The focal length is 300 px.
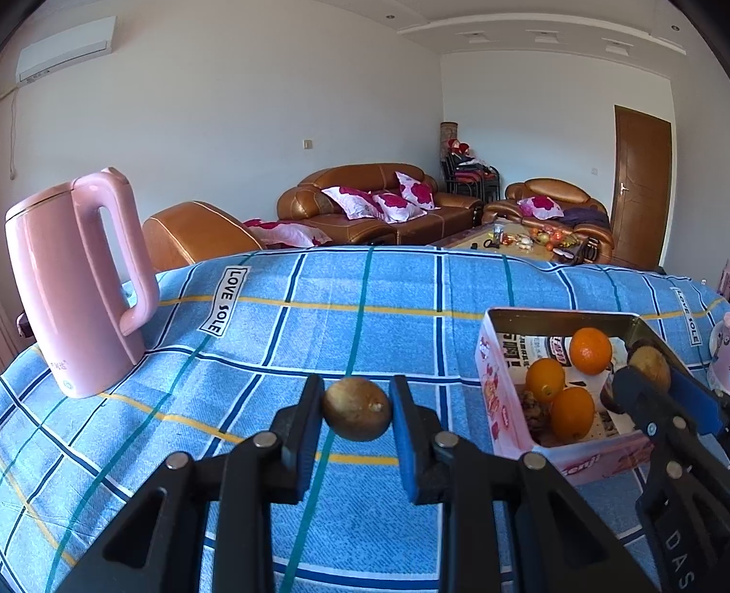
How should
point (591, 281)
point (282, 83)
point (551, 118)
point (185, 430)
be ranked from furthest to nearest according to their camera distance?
point (551, 118)
point (282, 83)
point (591, 281)
point (185, 430)

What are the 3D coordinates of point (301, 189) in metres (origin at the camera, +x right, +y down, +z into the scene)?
(-0.525, -0.901, 2.317)

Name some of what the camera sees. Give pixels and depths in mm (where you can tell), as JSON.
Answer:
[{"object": "tablecloth", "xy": [316, 327], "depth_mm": 284}, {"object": "kettle", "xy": [76, 289]}, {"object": "fruit", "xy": [357, 409], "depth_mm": 99}]

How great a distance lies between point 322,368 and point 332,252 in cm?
14.6

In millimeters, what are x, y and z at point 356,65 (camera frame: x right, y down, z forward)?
(-64, -2536, 2480)

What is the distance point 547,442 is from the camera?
0.524 feet

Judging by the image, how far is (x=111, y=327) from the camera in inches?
8.59

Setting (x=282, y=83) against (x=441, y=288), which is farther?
(x=282, y=83)

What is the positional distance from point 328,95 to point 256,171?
3.642 feet

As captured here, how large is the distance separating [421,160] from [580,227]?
2.232 m

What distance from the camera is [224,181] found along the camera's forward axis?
1.981 m

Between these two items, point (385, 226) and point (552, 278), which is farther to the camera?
point (385, 226)

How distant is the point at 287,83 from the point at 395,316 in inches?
106.45

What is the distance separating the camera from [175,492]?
48mm

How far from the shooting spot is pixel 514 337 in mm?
253

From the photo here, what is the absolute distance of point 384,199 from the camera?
2439 millimetres

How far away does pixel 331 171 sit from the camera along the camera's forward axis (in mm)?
2487

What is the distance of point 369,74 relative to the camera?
263.8 centimetres
